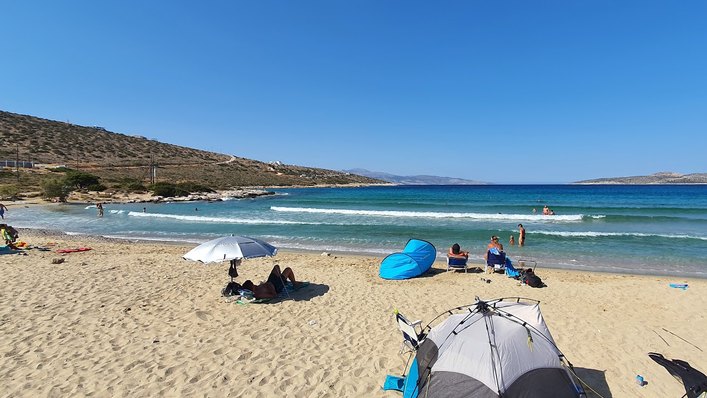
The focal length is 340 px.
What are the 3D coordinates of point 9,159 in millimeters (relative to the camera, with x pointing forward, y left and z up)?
(64860, 58699, 6878)

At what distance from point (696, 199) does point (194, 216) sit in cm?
6671

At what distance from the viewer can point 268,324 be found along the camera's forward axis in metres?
7.63

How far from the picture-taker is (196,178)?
7099 cm

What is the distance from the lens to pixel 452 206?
3956 cm

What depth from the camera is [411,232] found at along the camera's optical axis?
21041 mm

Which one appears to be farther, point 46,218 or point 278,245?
point 46,218

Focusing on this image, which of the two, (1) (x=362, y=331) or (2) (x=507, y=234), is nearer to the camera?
(1) (x=362, y=331)

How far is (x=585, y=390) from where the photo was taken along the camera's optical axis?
473 centimetres

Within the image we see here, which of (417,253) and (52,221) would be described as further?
(52,221)

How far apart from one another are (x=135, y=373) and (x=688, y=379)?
8.63 m

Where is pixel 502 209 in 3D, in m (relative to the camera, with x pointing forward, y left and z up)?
(34.98, -16.41, -1.20)

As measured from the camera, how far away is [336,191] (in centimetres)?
7860

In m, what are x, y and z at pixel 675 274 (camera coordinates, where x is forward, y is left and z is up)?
(11.16, -11.89, -2.79)

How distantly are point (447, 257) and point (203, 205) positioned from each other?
36.5 m

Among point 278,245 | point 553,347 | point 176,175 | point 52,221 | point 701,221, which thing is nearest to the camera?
point 553,347

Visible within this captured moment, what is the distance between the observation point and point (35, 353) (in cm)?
639

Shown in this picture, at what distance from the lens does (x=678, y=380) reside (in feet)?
15.7

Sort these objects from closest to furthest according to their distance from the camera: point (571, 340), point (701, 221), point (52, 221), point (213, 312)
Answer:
point (571, 340), point (213, 312), point (701, 221), point (52, 221)

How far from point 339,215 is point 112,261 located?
796 inches

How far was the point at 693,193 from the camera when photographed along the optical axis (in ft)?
192

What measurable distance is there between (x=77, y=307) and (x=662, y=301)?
14677mm

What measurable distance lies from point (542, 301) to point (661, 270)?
24.8ft
